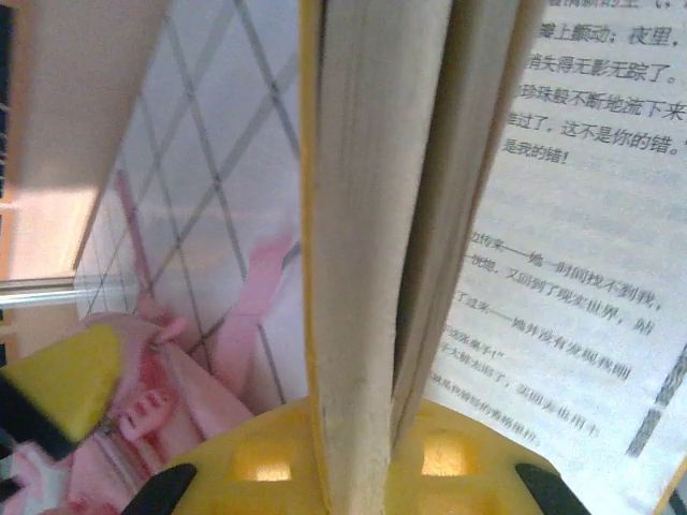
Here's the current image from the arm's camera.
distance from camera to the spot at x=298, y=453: 7.2cm
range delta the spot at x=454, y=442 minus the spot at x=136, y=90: -41.4cm
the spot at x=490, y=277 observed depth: 17.2cm
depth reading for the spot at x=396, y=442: 6.4cm
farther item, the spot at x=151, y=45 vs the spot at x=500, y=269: The spot at x=151, y=45
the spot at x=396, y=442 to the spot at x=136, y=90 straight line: 53.5cm
